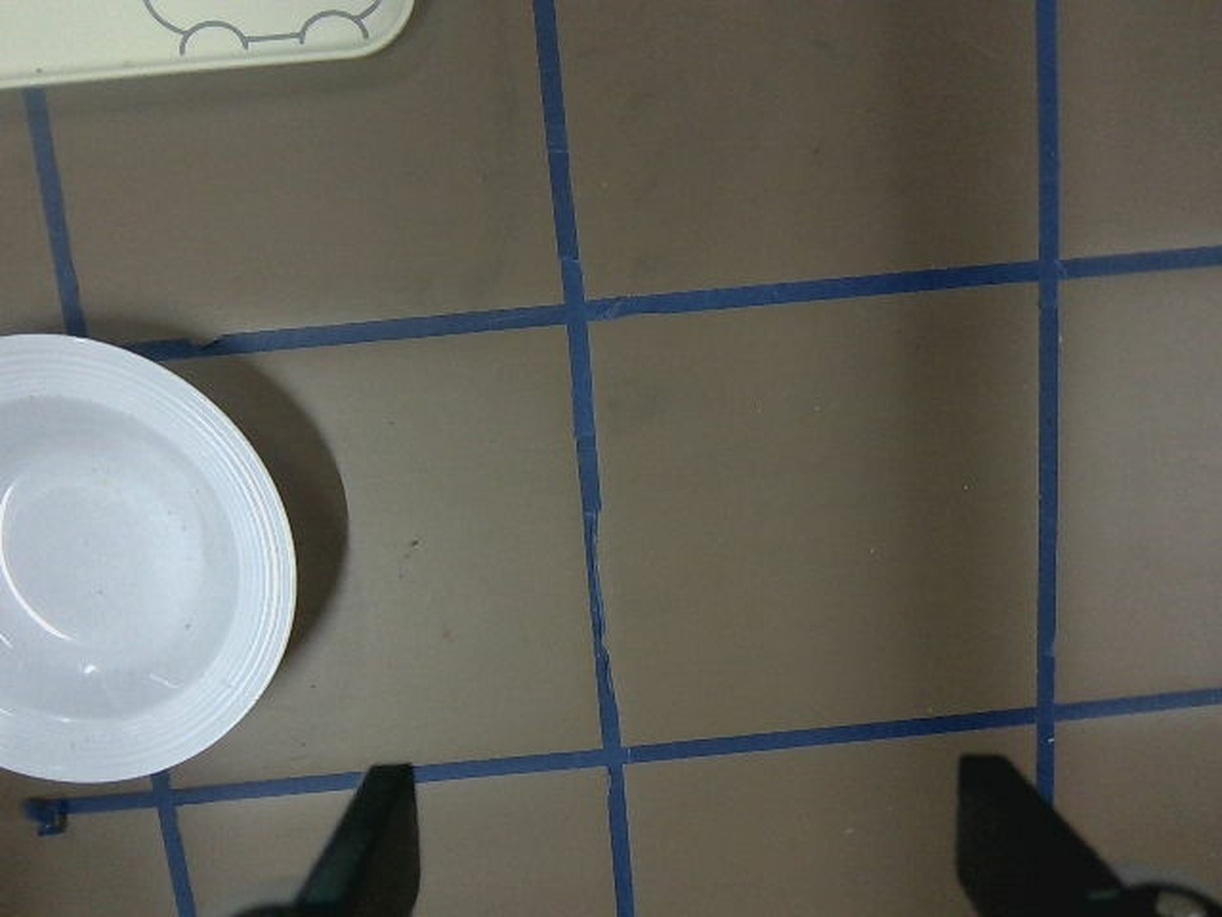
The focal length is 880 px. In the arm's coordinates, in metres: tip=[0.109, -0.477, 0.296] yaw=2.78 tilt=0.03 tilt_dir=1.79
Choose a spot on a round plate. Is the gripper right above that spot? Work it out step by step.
Round plate: at (149, 574)
Where the gripper would land: (630, 502)
Offset right in the image ≈ -0.248 m
Offset up in the image ≈ -0.032 m
Image right, in the arm's axes = (cos(yaw), sin(yaw)) = (cos(2.78), sin(2.78)) = (-0.935, 0.354)
Image up, in the arm's axes = (-sin(yaw), cos(yaw)) = (-0.354, -0.935)
Move = offset right × image right + offset up × image up = -0.248 × (-0.935, 0.354) + (-0.032) × (-0.354, -0.935) = (0.243, -0.058) m
New position = tip + move = (0.109, -0.477) + (0.243, -0.058) = (0.352, -0.535) m
Length of the move = √(0.243² + (-0.058)²) = 0.250 m
Lined up (within 0.02 m)? 0.250 ≥ 0.02, so no
